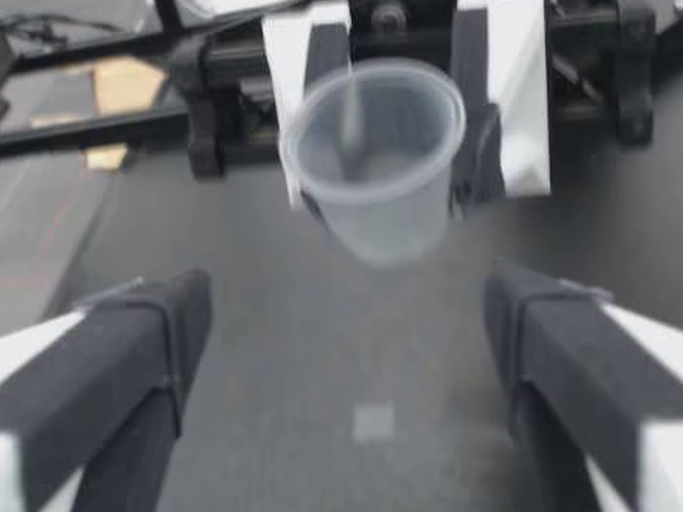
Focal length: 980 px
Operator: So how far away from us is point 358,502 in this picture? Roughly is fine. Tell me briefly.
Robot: 41 cm from the camera.
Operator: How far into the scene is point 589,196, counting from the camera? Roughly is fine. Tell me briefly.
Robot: It's 56 cm away.
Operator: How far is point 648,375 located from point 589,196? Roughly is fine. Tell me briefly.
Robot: Straight line: 50 cm.
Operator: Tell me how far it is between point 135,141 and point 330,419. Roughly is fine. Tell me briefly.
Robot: Somewhere around 37 cm.
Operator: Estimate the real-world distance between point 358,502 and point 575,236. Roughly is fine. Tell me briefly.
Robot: ~21 cm
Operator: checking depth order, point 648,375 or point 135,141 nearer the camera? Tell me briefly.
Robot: Point 648,375.
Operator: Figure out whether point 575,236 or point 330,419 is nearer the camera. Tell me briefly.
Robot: Point 330,419 is nearer the lens.
